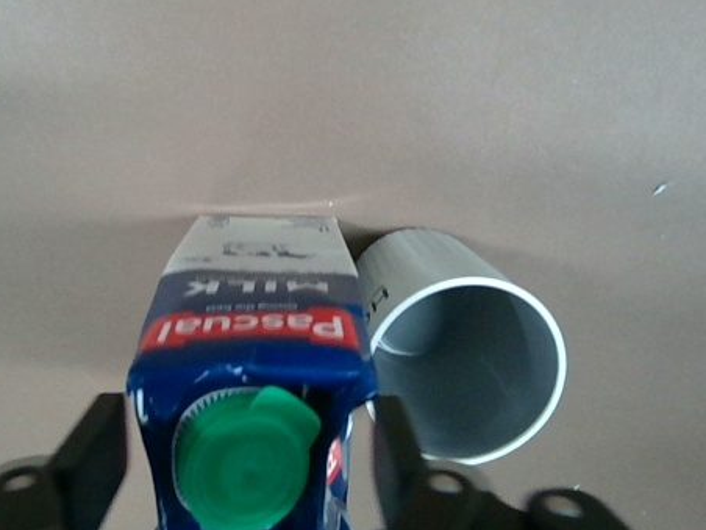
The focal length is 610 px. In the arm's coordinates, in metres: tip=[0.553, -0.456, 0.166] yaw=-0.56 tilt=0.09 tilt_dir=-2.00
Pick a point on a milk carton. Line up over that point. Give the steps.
Milk carton: at (249, 382)
Going straight down, the gripper lands at: (248, 445)
Offset right in the image ≈ 0.002 m
Offset up in the image ≈ 0.025 m
Image right, in the arm's axes = (cos(yaw), sin(yaw)) = (cos(-0.56), sin(-0.56)) = (0.847, -0.531)
Image up, in the arm's axes = (-sin(yaw), cos(yaw)) = (0.531, 0.847)
Move = offset right × image right + offset up × image up = 0.002 × (0.847, -0.531) + 0.025 × (0.531, 0.847) = (0.015, 0.020) m
Goal = tip + move = (0.553, -0.456) + (0.015, 0.020) = (0.568, -0.436) m
Distance to move = √(0.015² + 0.020²) = 0.025 m
Already lined up (within 0.02 m)? 0.025 ≥ 0.02, so no
